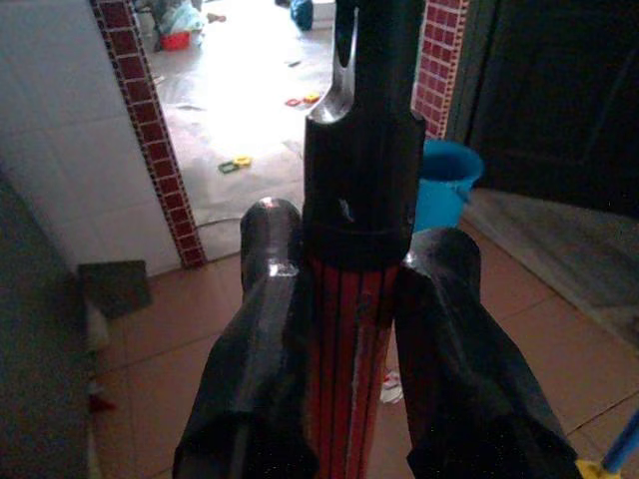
the red handle located at (344, 369) or pixel (85, 259) farther away: pixel (85, 259)
camera depth of pixel (138, 70): 84 centimetres
pixel (329, 250) depth: 8 centimetres
pixel (377, 381) distance from viewpoint: 10 centimetres
range to pixel (149, 297): 108 centimetres
pixel (609, 113) camera range: 116 centimetres
Distance (pixel (85, 259), the red handle located at (344, 369)): 112 centimetres
depth to pixel (585, 315): 101 centimetres
